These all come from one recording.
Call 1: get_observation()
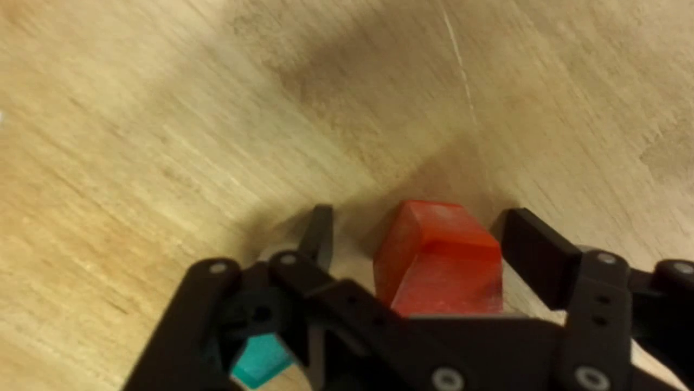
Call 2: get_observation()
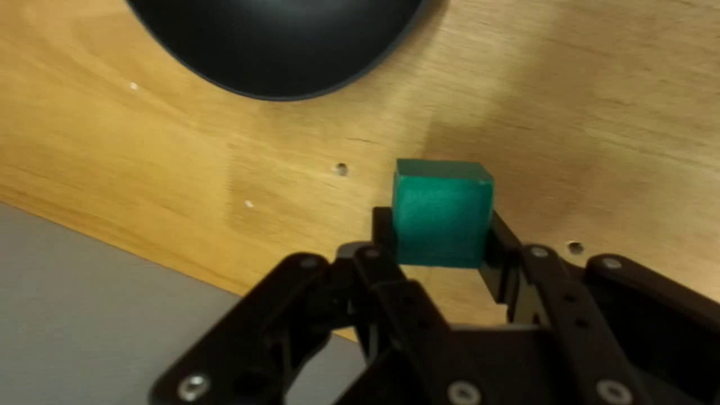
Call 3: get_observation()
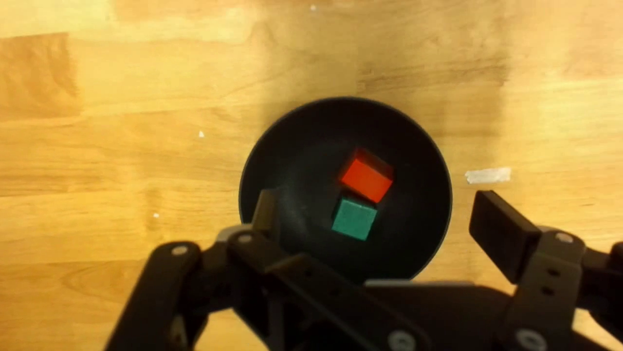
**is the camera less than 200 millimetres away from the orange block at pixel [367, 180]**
Nope.

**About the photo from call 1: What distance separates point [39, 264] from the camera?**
160 millimetres.

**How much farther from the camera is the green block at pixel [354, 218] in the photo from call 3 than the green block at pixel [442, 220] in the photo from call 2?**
182 millimetres.

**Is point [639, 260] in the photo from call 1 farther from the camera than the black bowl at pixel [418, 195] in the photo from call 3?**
Nope.

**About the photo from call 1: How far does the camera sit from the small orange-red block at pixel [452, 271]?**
128 millimetres.

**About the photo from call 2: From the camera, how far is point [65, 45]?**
311 millimetres.

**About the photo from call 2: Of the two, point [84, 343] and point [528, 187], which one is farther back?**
Point [84, 343].

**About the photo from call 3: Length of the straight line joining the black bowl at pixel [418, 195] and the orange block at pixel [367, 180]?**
52 millimetres.

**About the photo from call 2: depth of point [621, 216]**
242 millimetres.

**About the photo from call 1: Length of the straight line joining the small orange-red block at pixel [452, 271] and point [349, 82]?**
73 millimetres.

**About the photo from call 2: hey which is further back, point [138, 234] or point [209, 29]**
Point [138, 234].

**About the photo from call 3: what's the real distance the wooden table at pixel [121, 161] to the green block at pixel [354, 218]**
239 millimetres.

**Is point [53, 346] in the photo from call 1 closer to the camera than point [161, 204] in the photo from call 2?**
Yep.

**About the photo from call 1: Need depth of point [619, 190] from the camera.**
152 millimetres.

